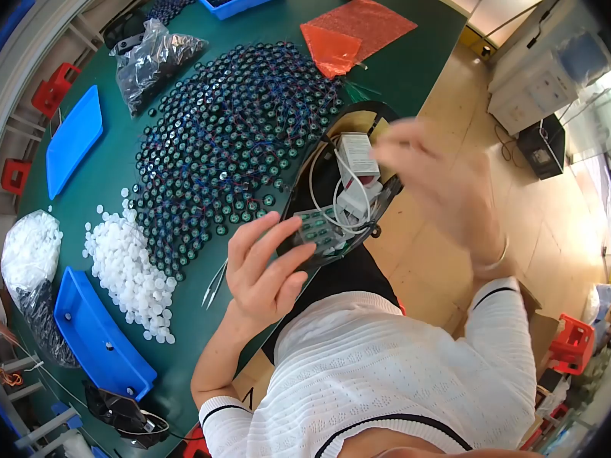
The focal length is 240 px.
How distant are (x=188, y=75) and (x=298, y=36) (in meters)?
0.278

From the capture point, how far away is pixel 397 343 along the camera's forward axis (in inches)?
9.96

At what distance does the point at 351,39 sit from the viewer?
1.353 feet

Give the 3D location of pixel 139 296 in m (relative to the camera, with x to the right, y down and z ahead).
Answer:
(-0.330, 0.135, 0.368)

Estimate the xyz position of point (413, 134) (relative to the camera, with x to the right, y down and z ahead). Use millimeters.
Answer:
(76, -66, 143)

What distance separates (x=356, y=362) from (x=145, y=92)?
2.257ft

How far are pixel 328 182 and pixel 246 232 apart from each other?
0.174 m

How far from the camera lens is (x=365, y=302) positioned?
1.540 feet

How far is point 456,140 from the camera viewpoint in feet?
3.656

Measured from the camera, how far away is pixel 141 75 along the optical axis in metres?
0.371

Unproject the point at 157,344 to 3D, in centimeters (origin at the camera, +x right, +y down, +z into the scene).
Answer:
(-31.5, 24.9, 38.3)

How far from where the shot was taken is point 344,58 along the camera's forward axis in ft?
1.348

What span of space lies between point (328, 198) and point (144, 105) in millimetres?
498

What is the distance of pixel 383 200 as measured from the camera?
0.843ft

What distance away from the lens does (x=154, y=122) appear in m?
0.413

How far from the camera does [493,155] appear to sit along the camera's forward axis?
112.0 cm
